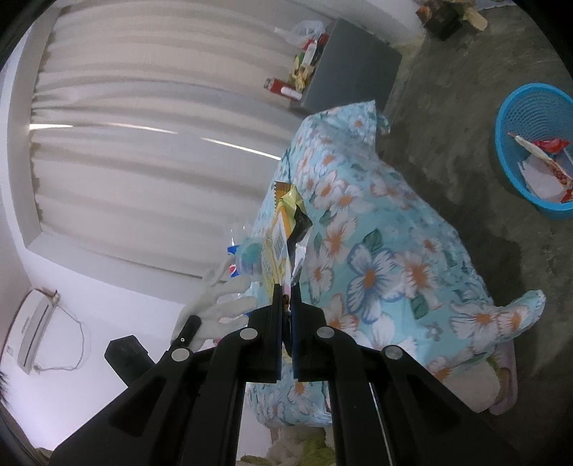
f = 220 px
Question: Is the surface at (300, 395) less than 10 cm from the camera?
Answer: No

Question: Is the surface at (112, 264) less than 200 cm from the camera?
Answer: Yes

Question: Is the surface at (227, 210) less than 93 cm from the camera?
Answer: No

Question: Is the surface at (352, 226) less than 10 cm from the camera?
Answer: No

